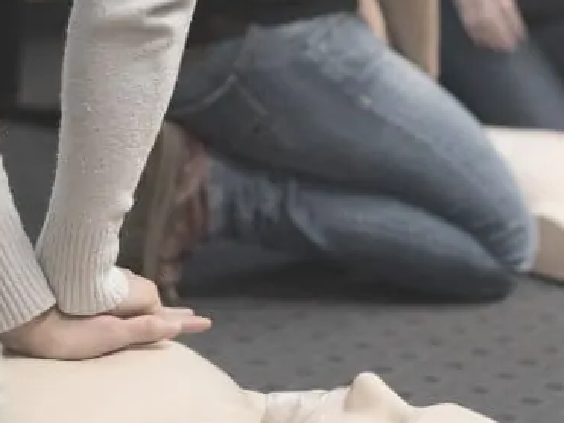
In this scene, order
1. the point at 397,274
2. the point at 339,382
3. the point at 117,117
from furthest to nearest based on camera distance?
the point at 397,274 > the point at 339,382 > the point at 117,117

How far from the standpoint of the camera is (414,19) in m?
1.76

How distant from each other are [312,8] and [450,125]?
20 cm

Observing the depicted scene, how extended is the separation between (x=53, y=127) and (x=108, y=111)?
1503 millimetres

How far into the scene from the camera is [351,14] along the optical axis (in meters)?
1.67

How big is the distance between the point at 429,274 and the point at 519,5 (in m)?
0.56

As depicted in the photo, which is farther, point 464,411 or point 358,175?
point 358,175

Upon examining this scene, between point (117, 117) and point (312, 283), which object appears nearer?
point (117, 117)

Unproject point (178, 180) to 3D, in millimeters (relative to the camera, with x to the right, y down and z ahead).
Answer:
(-98, -30, 1634)

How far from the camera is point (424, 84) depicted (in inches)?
67.6

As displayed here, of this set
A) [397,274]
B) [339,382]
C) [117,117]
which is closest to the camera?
[117,117]

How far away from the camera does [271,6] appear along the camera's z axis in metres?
1.61

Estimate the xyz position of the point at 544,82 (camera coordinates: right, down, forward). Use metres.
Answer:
(0.32, -0.16, 2.11)

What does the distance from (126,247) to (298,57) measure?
0.80 ft

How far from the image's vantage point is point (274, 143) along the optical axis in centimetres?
166

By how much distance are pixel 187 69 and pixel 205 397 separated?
2.03 ft

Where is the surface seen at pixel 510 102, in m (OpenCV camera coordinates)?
(0.27, -0.13, 2.08)

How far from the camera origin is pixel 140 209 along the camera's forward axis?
163 cm

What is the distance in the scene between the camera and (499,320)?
1.69m

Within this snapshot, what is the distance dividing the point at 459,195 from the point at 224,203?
24 cm

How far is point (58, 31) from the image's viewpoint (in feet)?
10.5

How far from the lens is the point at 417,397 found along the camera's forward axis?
1.43 metres
